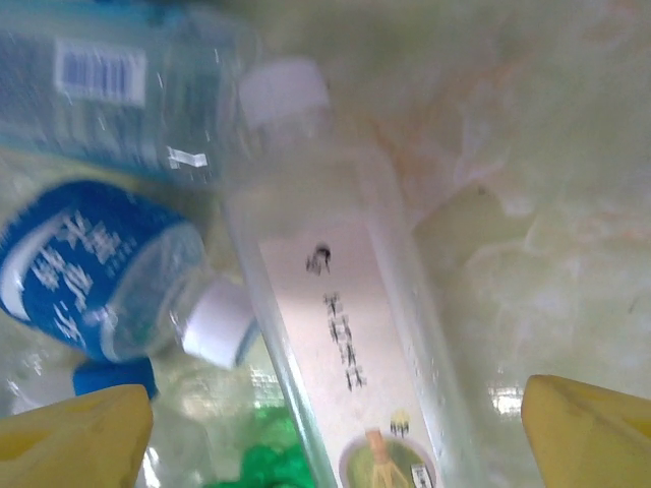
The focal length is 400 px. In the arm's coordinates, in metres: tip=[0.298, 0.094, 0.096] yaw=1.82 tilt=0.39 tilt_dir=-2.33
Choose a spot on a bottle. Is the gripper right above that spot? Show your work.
Bottle: pixel (344, 307)
Going straight down, the gripper lands at: (354, 355)
Error right in the picture ≈ -0.002 m
Error up in the picture ≈ 0.015 m
Picture right, in the arm's axes = (cos(yaw), sin(yaw)) = (cos(1.82), sin(1.82)) = (-0.247, 0.969)
Picture up, in the arm's axes = (-sin(yaw), cos(yaw)) = (-0.969, -0.247)
Move = error right × picture right + error up × picture up = -0.002 × (-0.247, 0.969) + 0.015 × (-0.969, -0.247) = (-0.014, -0.006) m
New position = tip + move = (0.298, 0.094) + (-0.014, -0.006) = (0.284, 0.088) m
Distance to move = √((-0.014)² + (-0.006)²) = 0.015 m
Lined up (within 0.02 m)? 0.015 < 0.02, so yes
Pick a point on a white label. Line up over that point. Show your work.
White label: pixel (323, 271)
Going straight down, the gripper lands at: (354, 355)
Error right in the picture ≈ -0.008 m
Error up in the picture ≈ 0.026 m
Picture right, in the arm's axes = (cos(yaw), sin(yaw)) = (cos(1.82), sin(1.82)) = (-0.247, 0.969)
Picture up, in the arm's axes = (-sin(yaw), cos(yaw)) = (-0.969, -0.247)
Move = error right × picture right + error up × picture up = -0.008 × (-0.247, 0.969) + 0.026 × (-0.969, -0.247) = (-0.023, -0.014) m
New position = tip + move = (0.298, 0.094) + (-0.023, -0.014) = (0.275, 0.080) m
Distance to move = √((-0.023)² + (-0.014)²) = 0.027 m
Lined up to begin with (within 0.02 m)? 0.027 ≥ 0.02, so no
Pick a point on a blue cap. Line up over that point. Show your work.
Blue cap: pixel (94, 376)
Going straight down, the gripper lands at: (354, 355)
Error right in the picture ≈ -0.112 m
Error up in the picture ≈ -0.023 m
Picture right, in the arm's axes = (cos(yaw), sin(yaw)) = (cos(1.82), sin(1.82)) = (-0.247, 0.969)
Picture up, in the arm's axes = (-sin(yaw), cos(yaw)) = (-0.969, -0.247)
Move = error right × picture right + error up × picture up = -0.112 × (-0.247, 0.969) + (-0.023) × (-0.969, -0.247) = (0.050, -0.103) m
New position = tip + move = (0.298, 0.094) + (0.050, -0.103) = (0.348, -0.009) m
Distance to move = √(0.050² + (-0.103)²) = 0.114 m
Lined up to begin with (within 0.02 m)? 0.114 ≥ 0.02, so no
